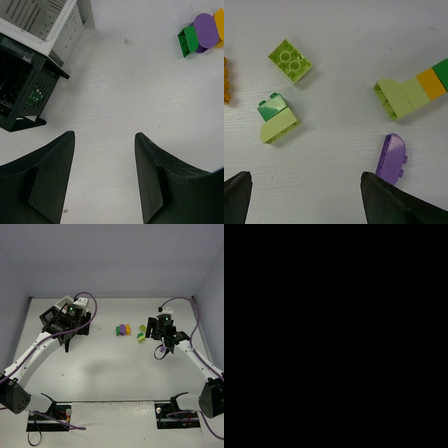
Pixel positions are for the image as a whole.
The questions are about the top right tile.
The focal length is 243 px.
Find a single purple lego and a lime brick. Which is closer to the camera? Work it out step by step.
Single purple lego: pixel (393, 157), depth ≈ 25.5 cm
Lime brick: pixel (290, 59), depth ≈ 28.5 cm
Compare the depths: 25.5 < 28.5
Closer to the camera: single purple lego
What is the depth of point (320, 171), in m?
0.295
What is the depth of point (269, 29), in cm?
30.9
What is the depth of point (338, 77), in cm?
29.6
